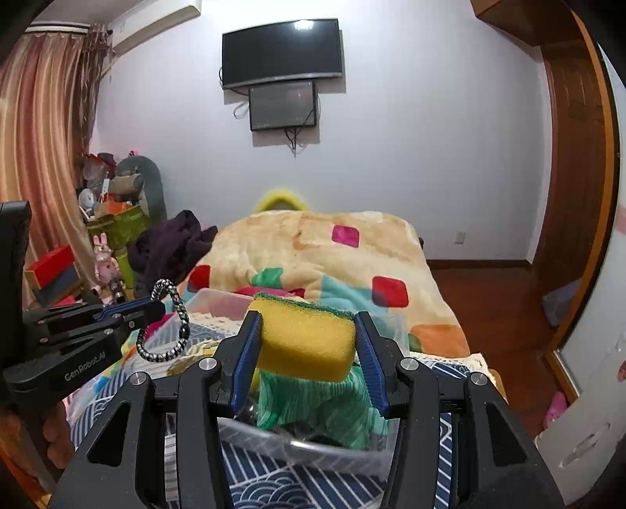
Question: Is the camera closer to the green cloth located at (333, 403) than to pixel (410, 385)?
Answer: no

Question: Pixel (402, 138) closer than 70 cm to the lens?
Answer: no

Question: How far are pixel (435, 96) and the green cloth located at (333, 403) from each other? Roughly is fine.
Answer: around 165 cm

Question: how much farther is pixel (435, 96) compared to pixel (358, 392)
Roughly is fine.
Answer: around 93 cm

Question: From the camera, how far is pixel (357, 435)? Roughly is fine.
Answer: around 13 cm

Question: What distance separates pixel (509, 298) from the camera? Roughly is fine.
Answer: around 121 cm

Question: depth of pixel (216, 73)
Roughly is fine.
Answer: around 113 cm

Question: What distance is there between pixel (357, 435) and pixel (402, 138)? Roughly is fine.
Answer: around 151 cm

